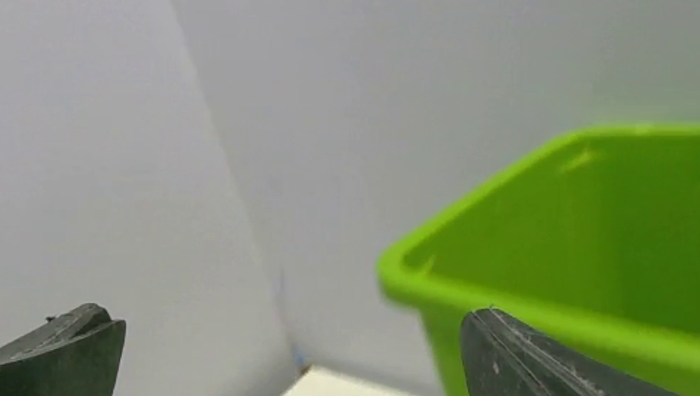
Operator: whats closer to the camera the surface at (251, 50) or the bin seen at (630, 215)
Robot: the bin seen at (630, 215)
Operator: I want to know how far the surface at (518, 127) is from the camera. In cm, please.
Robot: 62.5 centimetres
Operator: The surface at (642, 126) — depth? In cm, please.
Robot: 54.6 centimetres
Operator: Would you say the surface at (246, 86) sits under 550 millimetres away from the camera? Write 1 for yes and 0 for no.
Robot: 0
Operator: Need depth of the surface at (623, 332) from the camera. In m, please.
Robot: 0.295 metres
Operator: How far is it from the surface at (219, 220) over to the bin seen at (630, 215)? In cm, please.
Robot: 54.2 centimetres
